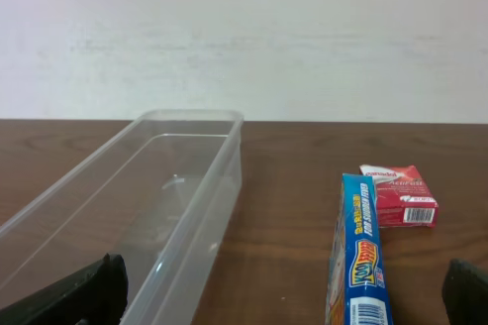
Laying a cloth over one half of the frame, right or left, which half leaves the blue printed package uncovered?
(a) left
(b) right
(a) left
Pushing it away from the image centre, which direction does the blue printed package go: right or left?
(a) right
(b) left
(a) right
